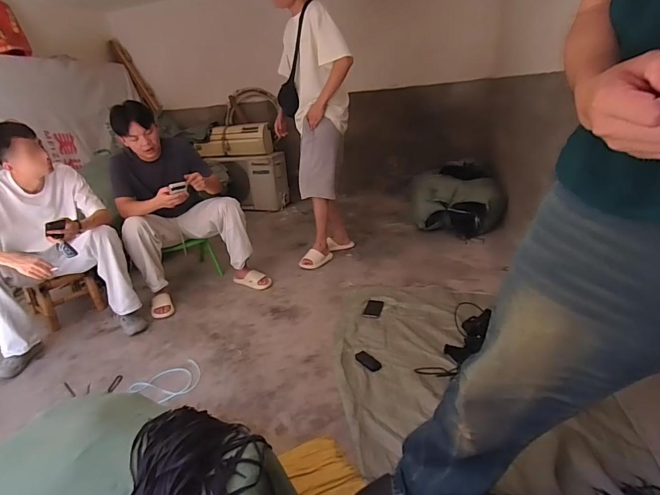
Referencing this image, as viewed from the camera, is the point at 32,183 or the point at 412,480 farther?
the point at 32,183

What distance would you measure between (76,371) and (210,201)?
1.069 m

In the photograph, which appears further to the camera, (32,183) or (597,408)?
(32,183)

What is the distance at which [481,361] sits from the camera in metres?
0.688

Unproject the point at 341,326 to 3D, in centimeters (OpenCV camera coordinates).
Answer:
(4.6, 35.3, 172.1)

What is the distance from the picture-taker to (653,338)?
20.06 inches

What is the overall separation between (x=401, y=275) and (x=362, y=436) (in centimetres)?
121.1

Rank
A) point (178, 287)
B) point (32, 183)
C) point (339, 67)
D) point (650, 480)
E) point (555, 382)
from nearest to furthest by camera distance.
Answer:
1. point (555, 382)
2. point (650, 480)
3. point (32, 183)
4. point (339, 67)
5. point (178, 287)

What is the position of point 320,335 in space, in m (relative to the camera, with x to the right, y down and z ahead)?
(-0.050, 0.395, 1.725)

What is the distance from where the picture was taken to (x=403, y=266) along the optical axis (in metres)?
2.372

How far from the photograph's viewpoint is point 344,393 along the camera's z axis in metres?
1.363

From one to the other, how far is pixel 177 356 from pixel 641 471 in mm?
1615

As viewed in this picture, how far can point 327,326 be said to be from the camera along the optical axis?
5.856 feet

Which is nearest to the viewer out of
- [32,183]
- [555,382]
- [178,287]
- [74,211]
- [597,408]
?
[555,382]

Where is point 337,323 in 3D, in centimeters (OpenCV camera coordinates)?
(2.6, 35.3, 178.5)

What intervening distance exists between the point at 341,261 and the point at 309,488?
1614 millimetres

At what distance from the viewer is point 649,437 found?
3.910 feet

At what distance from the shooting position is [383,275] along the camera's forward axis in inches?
91.95

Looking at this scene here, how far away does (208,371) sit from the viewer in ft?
4.995

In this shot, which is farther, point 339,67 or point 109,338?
point 339,67

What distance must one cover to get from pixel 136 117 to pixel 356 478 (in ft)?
5.738

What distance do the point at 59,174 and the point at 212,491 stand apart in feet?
5.582

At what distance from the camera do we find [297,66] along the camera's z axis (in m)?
2.122
